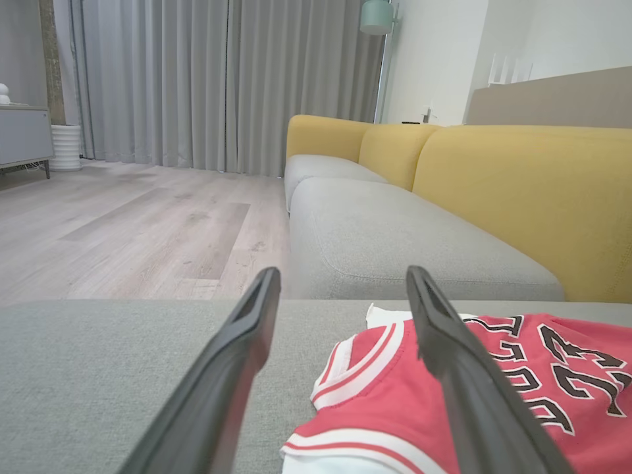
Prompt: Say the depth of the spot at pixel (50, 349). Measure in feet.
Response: 0.9 ft

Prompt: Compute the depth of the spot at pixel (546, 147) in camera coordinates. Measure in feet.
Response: 2.7 ft

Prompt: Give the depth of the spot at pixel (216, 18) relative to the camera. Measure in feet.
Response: 10.3 ft

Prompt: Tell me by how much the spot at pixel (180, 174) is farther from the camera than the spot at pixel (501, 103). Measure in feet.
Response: 5.5 ft

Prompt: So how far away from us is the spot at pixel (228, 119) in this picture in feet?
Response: 11.2 ft

